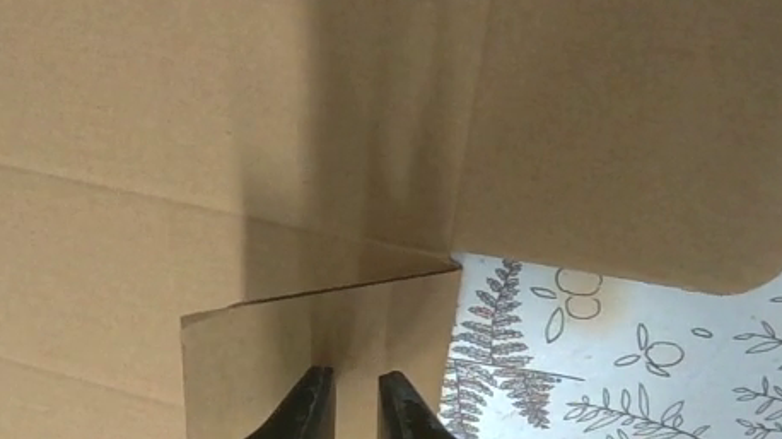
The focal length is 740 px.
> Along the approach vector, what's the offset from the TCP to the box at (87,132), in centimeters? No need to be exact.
5 cm
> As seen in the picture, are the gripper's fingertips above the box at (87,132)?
No
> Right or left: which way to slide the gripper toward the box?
Left
